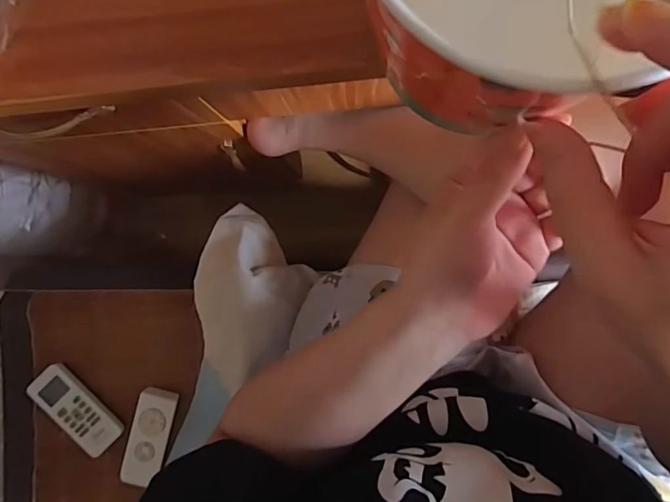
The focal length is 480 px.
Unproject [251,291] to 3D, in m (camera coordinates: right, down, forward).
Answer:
(-0.094, 0.046, 0.544)

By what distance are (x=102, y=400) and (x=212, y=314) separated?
7.68 inches

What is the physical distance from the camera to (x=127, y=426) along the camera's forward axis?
2.070ft

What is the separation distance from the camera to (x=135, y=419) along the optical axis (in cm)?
63.1

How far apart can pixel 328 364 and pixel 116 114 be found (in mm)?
294

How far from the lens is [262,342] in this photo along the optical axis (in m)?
0.548

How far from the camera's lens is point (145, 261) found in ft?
3.477

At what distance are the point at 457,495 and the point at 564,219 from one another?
0.714ft

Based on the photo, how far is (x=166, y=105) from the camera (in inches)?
17.22

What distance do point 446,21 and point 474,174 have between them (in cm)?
11.8

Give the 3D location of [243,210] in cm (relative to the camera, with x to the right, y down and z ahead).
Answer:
(-11.9, -5.3, 62.7)

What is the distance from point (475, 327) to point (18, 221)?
0.699 meters

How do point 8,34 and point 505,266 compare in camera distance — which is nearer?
point 505,266

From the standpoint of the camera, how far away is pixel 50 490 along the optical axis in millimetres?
636

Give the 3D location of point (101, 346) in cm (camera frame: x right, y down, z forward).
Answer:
(-30.0, 12.3, 62.4)

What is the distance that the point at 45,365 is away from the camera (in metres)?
0.632

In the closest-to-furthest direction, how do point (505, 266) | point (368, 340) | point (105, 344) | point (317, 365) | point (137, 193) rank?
point (505, 266)
point (368, 340)
point (317, 365)
point (105, 344)
point (137, 193)

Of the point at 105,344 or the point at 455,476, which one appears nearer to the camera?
the point at 455,476

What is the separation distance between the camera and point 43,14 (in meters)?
0.319

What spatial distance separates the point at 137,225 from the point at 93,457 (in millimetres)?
498

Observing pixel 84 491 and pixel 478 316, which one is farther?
pixel 84 491

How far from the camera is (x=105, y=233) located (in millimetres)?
946

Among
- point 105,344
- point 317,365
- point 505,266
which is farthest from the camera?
point 105,344
